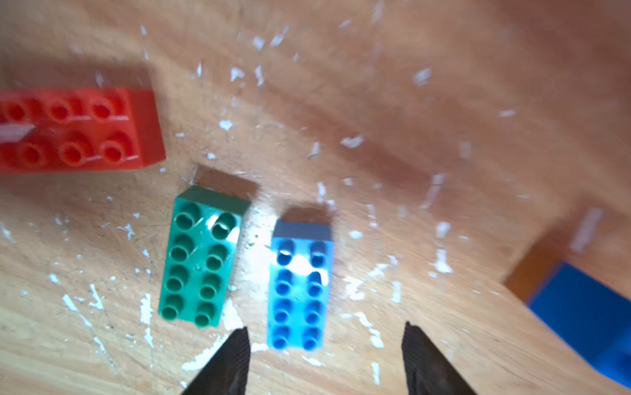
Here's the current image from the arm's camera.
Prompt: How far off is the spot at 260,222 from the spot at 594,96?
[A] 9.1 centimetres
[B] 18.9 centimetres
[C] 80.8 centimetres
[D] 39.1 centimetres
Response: B

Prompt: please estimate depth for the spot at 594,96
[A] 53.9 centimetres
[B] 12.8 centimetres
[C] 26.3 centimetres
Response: B

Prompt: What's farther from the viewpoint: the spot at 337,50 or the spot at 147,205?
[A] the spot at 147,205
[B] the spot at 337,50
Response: A

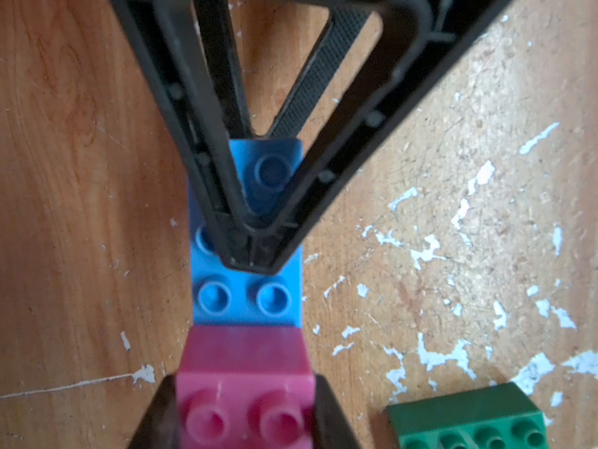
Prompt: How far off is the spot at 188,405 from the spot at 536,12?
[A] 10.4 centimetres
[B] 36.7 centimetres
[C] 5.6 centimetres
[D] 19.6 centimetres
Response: D

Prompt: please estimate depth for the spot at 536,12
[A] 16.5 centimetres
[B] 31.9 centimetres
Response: A

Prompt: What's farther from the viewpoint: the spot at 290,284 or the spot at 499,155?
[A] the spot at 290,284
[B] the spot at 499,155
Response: B

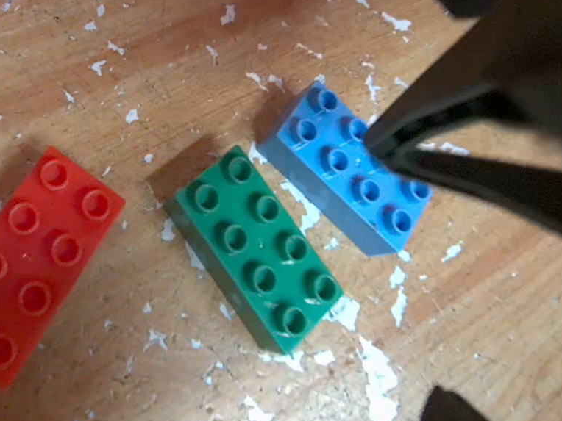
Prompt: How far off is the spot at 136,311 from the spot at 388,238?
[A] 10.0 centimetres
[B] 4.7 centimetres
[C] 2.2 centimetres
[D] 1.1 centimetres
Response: A

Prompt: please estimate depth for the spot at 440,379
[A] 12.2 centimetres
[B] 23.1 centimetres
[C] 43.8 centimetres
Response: B

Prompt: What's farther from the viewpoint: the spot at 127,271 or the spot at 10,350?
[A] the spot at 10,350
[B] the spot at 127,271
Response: B

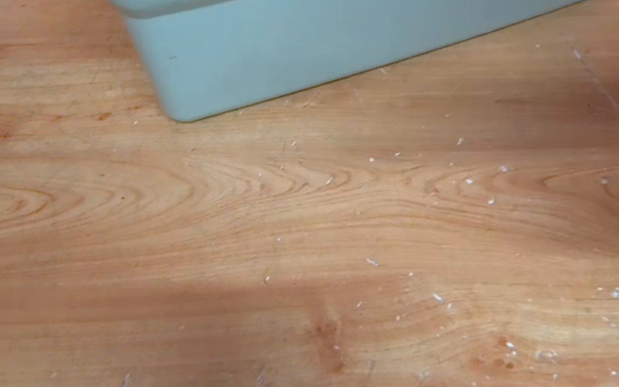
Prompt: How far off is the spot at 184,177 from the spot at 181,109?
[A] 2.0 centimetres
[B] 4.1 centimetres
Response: B

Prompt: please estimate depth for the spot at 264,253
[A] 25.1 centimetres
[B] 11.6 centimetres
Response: A

